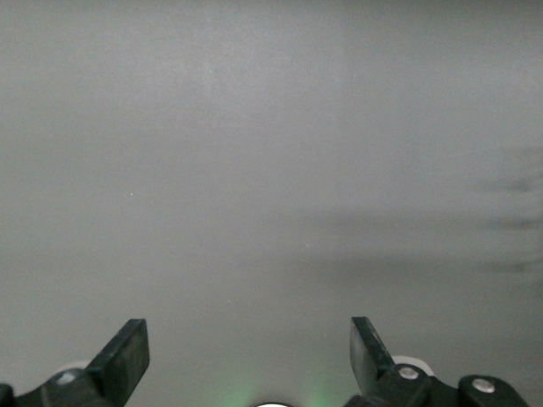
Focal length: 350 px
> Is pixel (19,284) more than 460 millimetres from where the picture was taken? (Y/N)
Y
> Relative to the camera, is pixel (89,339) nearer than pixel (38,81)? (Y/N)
N
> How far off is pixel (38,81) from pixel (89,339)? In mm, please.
487 millimetres
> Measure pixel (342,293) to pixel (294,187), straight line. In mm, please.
215 millimetres
